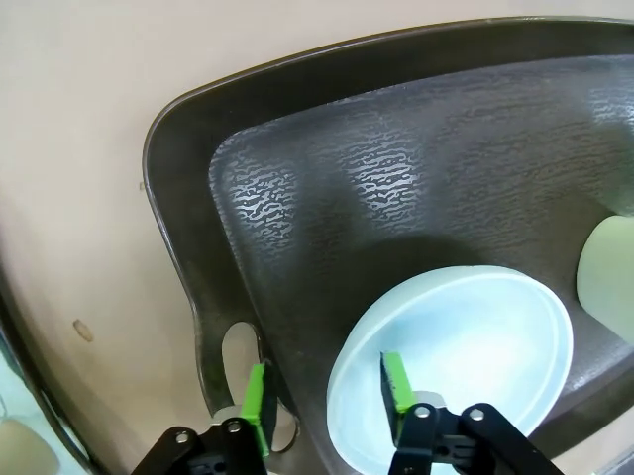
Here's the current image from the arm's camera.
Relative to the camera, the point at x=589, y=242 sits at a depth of 18 centimetres.
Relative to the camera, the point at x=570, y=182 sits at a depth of 17 centimetres.
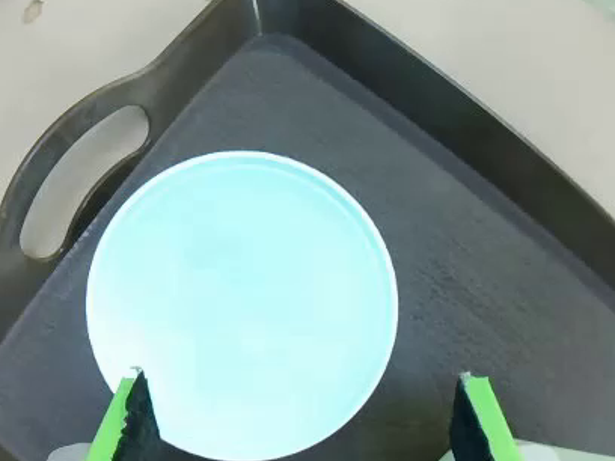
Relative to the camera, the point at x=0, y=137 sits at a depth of 24 centimetres.
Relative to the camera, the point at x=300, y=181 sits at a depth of 20 centimetres.
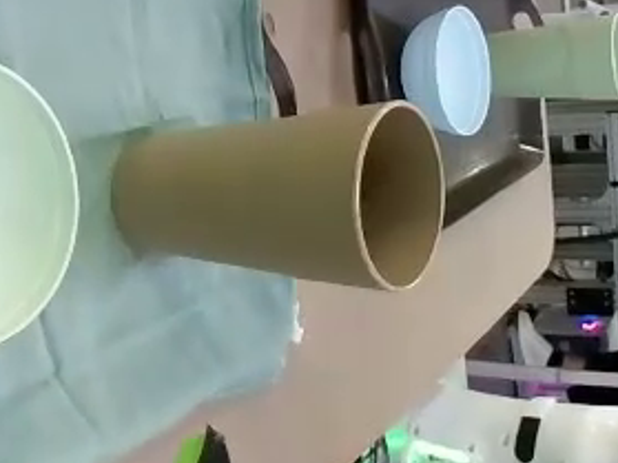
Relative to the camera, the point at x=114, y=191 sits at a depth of 43 centimetres.
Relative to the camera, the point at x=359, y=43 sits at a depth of 65 centimetres.
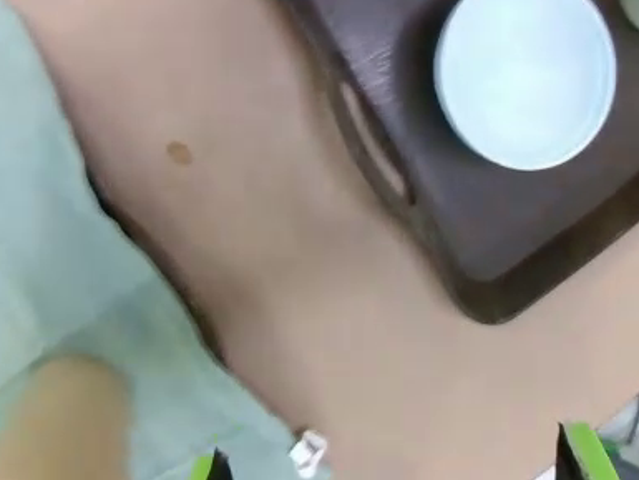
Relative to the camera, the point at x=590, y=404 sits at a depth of 45 centimetres.
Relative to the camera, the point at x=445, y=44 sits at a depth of 31 centimetres.
